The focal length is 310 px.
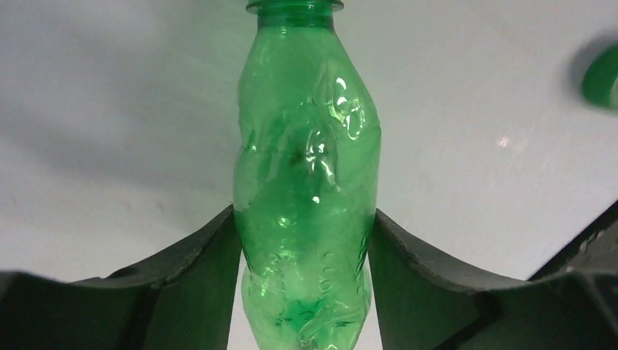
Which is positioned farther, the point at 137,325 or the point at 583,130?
the point at 583,130

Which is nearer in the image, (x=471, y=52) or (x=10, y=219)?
(x=471, y=52)

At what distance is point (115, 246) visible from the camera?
7.02 inches

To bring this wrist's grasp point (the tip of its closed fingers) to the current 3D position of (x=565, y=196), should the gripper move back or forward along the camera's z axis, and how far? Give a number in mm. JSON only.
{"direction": "forward", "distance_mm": 19}

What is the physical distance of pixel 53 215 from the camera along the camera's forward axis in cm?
16.8

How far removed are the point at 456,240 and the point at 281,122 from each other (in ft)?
0.454

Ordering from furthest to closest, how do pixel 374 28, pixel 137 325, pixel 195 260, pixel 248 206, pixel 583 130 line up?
pixel 583 130 > pixel 374 28 > pixel 248 206 > pixel 195 260 > pixel 137 325

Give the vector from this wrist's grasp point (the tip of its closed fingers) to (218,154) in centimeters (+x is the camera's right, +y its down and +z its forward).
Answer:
(-4.3, -2.8, 0.4)

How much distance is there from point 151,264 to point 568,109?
0.601 ft

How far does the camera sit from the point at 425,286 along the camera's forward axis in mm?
69

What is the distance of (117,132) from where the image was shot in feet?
0.482

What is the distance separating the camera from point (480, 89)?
0.462ft

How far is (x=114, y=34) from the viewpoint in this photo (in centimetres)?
12.8

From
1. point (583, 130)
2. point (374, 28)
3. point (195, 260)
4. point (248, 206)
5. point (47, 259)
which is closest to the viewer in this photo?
point (195, 260)

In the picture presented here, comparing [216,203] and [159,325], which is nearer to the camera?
[159,325]

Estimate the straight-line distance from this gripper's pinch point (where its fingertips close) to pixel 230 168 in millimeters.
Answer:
44

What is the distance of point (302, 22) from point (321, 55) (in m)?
0.012

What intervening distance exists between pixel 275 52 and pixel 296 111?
19mm

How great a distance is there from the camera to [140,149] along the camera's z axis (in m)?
0.151

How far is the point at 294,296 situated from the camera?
0.377ft

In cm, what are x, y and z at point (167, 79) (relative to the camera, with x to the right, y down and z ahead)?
(-6.3, -4.2, 13.6)

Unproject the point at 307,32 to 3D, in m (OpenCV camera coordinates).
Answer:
(-0.001, -0.044, 0.096)

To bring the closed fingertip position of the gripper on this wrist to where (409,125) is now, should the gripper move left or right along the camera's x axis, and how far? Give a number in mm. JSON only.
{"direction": "right", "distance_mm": 49}

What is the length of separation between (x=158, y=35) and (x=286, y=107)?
0.075m

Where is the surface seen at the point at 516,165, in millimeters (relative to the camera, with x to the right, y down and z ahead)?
(105, -5, 159)

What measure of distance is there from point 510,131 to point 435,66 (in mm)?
52

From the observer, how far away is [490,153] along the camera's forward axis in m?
0.155
